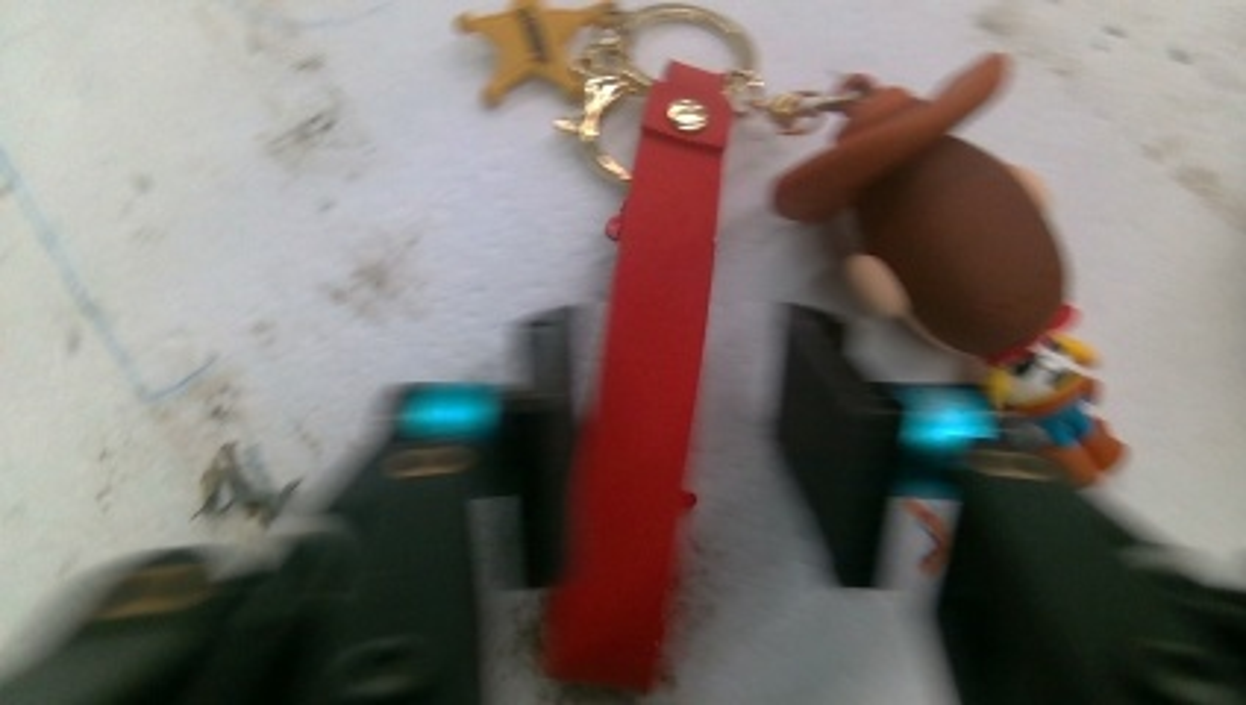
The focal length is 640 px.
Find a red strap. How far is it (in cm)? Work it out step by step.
Pixel: (647, 398)
Endpoints: (600, 368), (699, 386)
Apparent size = √((699 - 600)² + (386 - 368)²) = 101 px
Real size ≈ 1.3 cm
Distance = focal length · real size / apparent size = 640 · 1.3 / 101 = 8.2 cm
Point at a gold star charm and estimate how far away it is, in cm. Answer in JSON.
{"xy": [533, 45], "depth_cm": 13.5}
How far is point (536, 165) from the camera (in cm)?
12.8
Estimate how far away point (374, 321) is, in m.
0.117
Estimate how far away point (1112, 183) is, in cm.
12.7
